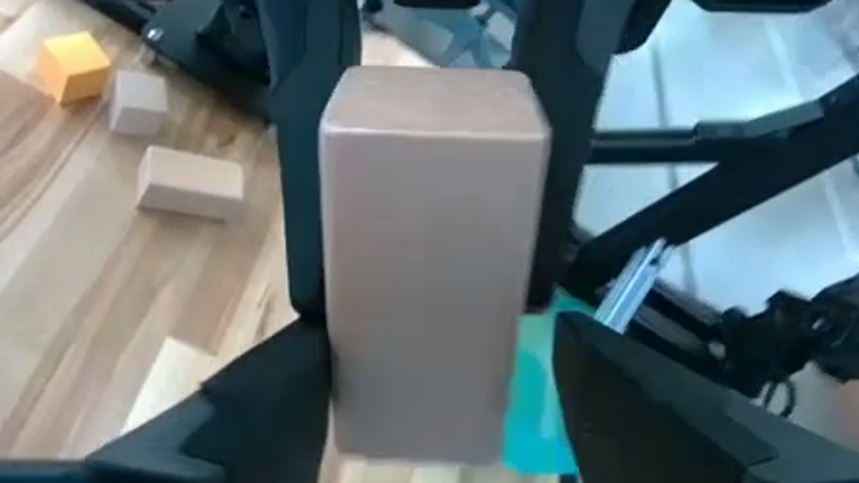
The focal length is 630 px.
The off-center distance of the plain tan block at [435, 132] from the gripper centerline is 5 millimetres left.
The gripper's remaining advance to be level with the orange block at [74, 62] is 311 millimetres.
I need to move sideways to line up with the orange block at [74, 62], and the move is 217 millimetres left.
